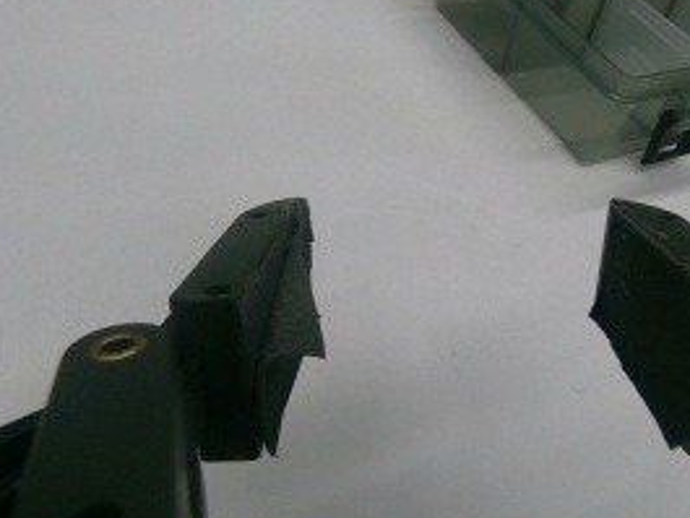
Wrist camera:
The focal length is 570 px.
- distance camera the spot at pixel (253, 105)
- The camera is separated from the spot at pixel (253, 105) by 8.8 in.
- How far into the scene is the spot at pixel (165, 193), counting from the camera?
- The spot at pixel (165, 193) has a depth from the camera of 7.5 in.
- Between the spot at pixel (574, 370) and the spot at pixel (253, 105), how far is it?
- The distance of the spot at pixel (253, 105) from the spot at pixel (574, 370) is about 5.9 in.
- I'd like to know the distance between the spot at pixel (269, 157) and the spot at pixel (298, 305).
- The spot at pixel (269, 157) and the spot at pixel (298, 305) sit about 4.5 in from each other.
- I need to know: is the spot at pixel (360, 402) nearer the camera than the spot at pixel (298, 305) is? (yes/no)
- No.
